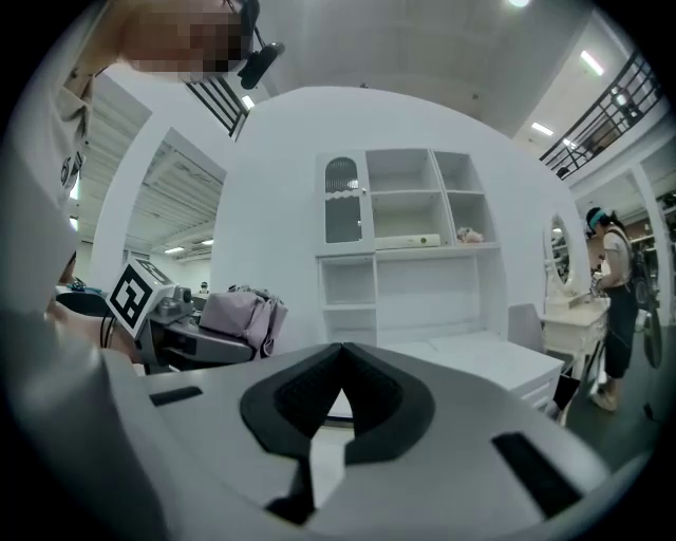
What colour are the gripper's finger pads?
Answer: The gripper's finger pads are black.
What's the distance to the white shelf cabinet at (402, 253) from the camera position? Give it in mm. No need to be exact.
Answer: About 742 mm
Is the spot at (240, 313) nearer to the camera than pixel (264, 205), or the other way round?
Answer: The spot at (240, 313)
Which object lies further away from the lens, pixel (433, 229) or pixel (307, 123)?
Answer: Pixel (307, 123)
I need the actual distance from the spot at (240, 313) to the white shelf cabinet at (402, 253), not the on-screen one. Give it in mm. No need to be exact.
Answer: About 726 mm
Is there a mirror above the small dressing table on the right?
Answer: Yes, there is.
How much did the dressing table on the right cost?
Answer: Can't tell from the photo.
